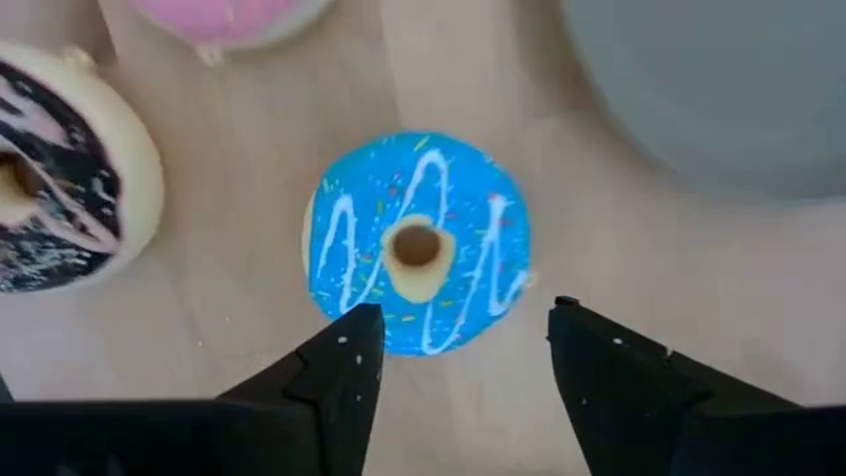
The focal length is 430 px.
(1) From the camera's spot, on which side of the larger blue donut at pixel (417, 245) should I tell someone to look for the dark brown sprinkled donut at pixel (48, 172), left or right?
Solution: left
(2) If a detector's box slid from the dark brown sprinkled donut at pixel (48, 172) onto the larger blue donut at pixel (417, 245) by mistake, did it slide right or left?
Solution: right
